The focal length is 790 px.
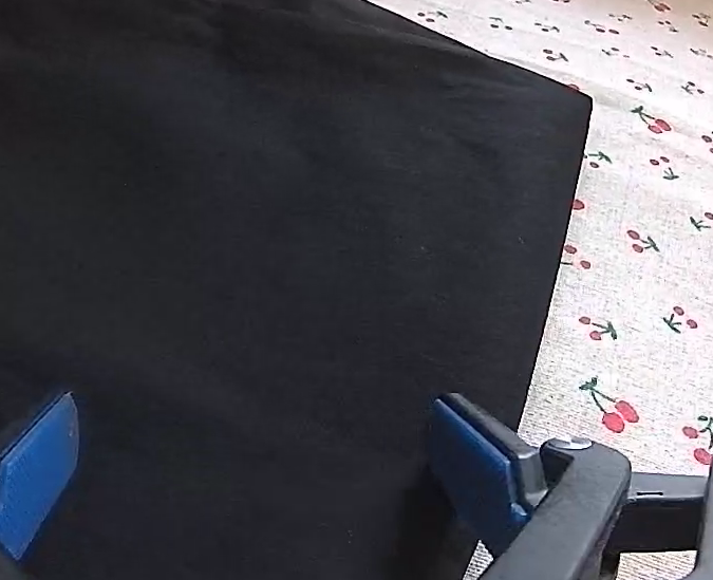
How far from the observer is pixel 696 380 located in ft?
0.692

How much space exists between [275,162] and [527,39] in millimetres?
168

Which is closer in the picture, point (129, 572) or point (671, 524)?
point (671, 524)

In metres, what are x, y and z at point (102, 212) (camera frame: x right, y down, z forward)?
(-0.068, -0.020, 0.204)

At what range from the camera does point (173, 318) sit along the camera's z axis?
182mm

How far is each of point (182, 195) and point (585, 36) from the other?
23.1cm

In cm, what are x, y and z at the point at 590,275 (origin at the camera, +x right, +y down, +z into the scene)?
(7.2, -0.4, 23.5)

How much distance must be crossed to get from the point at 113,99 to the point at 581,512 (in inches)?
8.09

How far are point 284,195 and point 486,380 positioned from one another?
0.254 ft

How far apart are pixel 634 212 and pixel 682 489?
179 mm

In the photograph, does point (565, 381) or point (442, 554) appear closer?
point (442, 554)

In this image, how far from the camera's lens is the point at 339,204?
0.722 feet

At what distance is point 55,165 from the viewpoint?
214mm

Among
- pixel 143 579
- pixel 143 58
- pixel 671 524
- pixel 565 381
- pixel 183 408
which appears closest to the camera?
pixel 671 524

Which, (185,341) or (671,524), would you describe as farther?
(185,341)

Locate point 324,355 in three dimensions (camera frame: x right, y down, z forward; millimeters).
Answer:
(-7, 15, 182)

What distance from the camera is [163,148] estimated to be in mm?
228

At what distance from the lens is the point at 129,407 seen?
168mm

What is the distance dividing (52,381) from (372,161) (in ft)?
0.379

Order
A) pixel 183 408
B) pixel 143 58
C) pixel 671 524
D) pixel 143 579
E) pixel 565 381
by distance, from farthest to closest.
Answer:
1. pixel 143 58
2. pixel 565 381
3. pixel 183 408
4. pixel 143 579
5. pixel 671 524

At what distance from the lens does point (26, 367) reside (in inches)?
6.59

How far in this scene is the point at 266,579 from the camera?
14.7cm

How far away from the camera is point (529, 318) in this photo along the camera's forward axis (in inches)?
8.03
